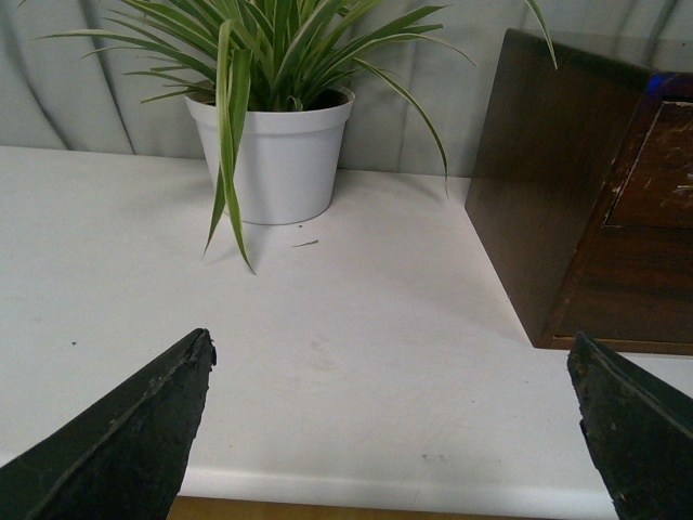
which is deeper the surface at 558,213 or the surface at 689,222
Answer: The surface at 558,213.
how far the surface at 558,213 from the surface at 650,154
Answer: About 7.8 centimeters.
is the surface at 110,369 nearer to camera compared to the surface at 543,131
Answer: Yes.
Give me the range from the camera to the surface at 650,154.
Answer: About 25.9 centimeters.
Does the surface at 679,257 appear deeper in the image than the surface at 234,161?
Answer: No.
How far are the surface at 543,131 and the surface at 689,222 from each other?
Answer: About 13.0 centimeters.
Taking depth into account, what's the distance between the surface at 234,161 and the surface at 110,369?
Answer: About 18.9 centimeters.
